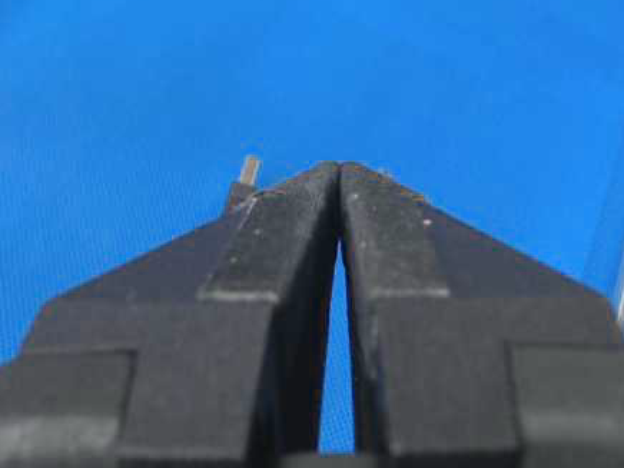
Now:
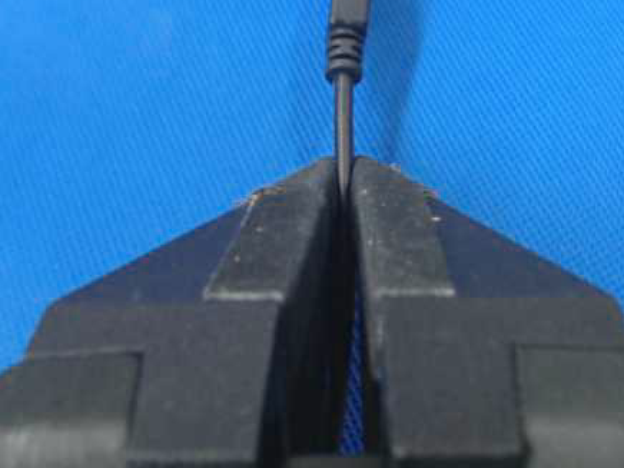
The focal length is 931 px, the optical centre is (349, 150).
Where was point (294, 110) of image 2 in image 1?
hidden
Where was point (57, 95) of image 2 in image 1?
[9, 271]
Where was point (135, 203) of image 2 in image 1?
hidden
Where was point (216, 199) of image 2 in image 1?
hidden
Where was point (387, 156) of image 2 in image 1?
hidden
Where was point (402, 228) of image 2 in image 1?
on the gripper
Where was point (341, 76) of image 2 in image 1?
hidden
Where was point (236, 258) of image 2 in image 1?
on the gripper
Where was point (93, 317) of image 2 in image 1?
on the gripper
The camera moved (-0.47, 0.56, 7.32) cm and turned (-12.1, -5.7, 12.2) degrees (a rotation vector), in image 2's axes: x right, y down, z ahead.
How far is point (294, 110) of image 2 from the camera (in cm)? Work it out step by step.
Same point in image 1: hidden, so can't triangulate
Depth ≈ 17.9 cm
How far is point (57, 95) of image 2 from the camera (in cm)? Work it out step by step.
Same point in image 1: (9, 271)
Lens distortion: small
With the camera's turn undone = (9, 271) rotated by (12.1, 5.7, -12.2) degrees = (125, 131)
Shift in x = 125 - 57 = 68 px
Pixels from centre = 125 - 349 = -224 px
Depth = (focal length * move right - pixels from centre * move ahead) / shift = (931 * (-0.47) - (-224) * 7.32) / 68 = (-437.57 - (-1639.68)) / 68 = 1202.11 / 68 = 17.7 cm
